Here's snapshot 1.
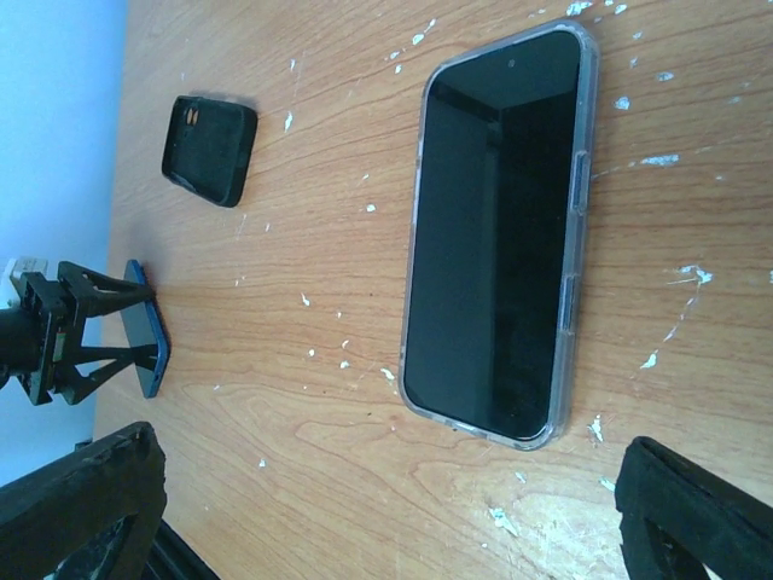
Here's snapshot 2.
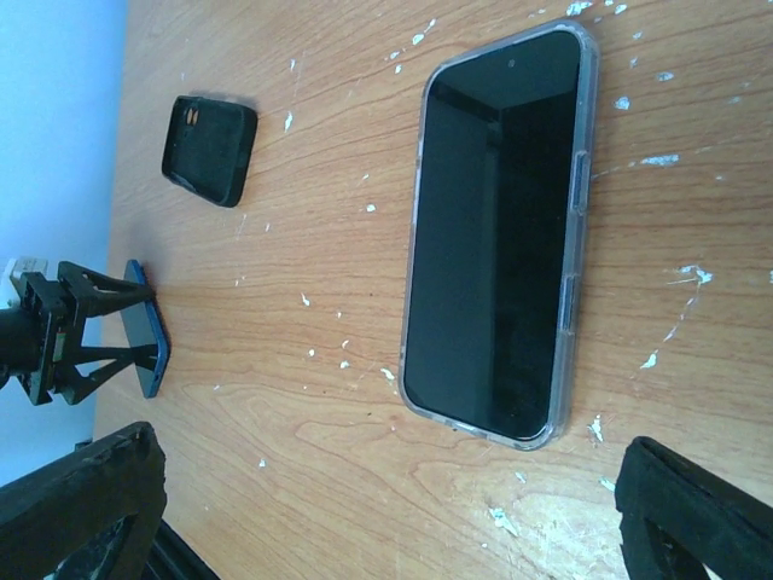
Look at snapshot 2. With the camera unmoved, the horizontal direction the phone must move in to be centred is left.
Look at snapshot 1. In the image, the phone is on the right.
